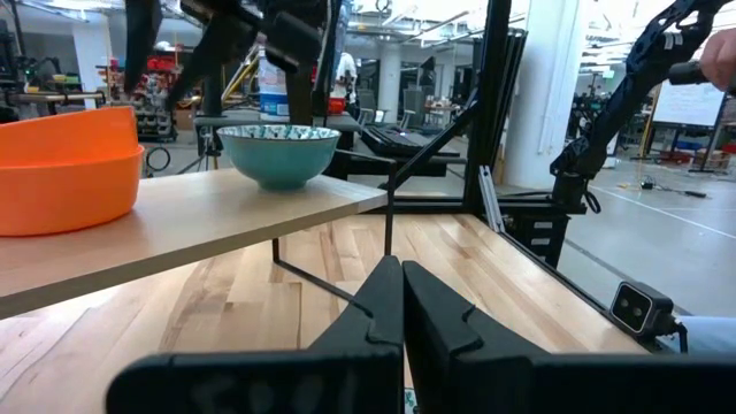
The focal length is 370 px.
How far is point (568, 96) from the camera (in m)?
2.899
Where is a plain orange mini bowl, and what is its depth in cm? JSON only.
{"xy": [77, 144], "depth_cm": 25.9}
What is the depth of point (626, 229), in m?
2.665
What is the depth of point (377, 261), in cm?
53.9
